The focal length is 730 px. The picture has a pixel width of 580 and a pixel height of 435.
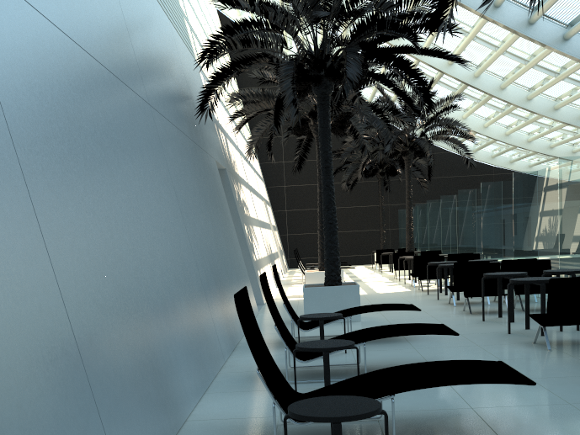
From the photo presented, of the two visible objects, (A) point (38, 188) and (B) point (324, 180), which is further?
(B) point (324, 180)

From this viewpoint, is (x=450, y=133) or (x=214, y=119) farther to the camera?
(x=450, y=133)

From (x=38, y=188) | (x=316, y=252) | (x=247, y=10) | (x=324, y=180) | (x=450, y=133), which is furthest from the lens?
(x=316, y=252)

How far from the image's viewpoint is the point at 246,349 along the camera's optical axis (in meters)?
10.2

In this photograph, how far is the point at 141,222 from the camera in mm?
6736

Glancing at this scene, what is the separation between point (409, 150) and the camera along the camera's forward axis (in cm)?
2611

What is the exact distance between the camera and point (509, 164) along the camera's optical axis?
3742 cm

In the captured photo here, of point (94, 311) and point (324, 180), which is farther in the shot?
point (324, 180)

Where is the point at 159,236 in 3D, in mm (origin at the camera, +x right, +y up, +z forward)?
(-1304, -189, 7387)

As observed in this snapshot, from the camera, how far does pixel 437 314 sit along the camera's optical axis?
13.4m

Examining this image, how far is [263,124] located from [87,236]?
14.3 metres

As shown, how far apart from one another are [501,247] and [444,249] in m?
5.69

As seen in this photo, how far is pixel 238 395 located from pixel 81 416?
336 cm

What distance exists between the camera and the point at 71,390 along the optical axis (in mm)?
3812

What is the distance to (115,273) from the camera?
537 centimetres

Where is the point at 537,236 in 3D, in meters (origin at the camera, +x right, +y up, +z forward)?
(5.20, -0.42, 15.60)

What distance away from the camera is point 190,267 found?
8.65 meters

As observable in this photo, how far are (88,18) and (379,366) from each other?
15.4 feet

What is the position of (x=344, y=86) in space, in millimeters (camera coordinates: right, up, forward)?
(823, 1942, 11528)

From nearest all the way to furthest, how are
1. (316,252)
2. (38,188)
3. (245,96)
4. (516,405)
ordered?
(38,188) < (516,405) < (245,96) < (316,252)

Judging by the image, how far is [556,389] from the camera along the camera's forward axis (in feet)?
21.7

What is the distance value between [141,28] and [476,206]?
1320cm

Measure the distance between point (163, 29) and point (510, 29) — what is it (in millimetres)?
10120
